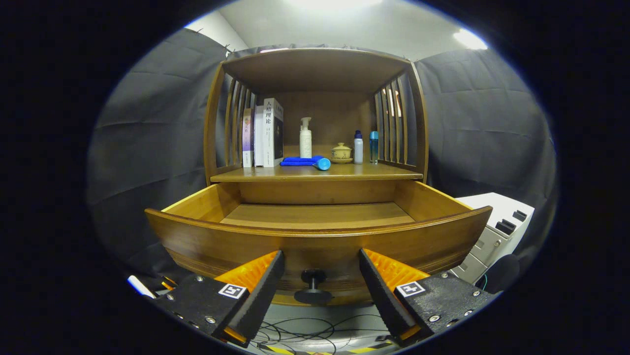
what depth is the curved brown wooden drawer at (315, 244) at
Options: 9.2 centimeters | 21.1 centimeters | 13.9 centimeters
13.9 centimeters

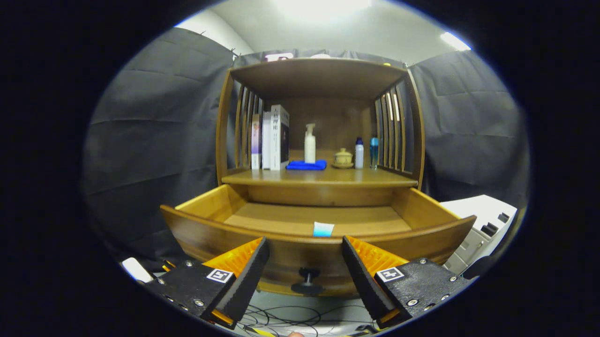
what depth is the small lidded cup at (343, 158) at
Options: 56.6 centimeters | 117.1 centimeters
56.6 centimeters

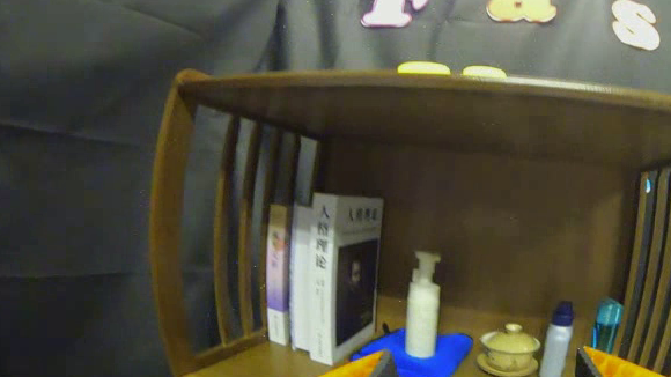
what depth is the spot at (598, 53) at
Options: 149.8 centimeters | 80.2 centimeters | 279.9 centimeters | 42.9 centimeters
80.2 centimeters

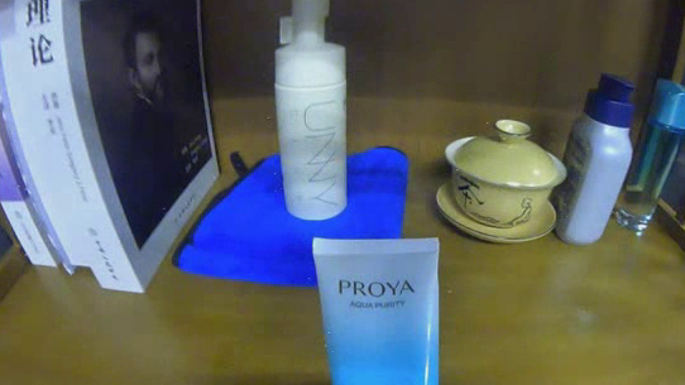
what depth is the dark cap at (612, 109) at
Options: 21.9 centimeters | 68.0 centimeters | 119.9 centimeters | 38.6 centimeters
21.9 centimeters

